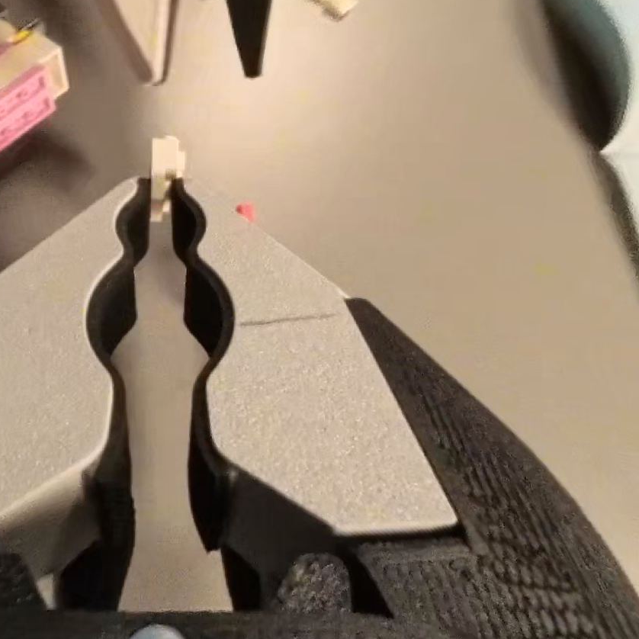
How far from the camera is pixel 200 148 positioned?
18.4 cm

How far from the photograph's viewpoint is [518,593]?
6.9 cm

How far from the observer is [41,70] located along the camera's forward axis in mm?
141

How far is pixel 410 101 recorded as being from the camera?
0.221m

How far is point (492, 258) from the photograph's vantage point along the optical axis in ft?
0.706

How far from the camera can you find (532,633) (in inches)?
2.63

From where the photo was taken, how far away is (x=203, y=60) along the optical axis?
19.3cm

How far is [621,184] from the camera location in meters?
0.245
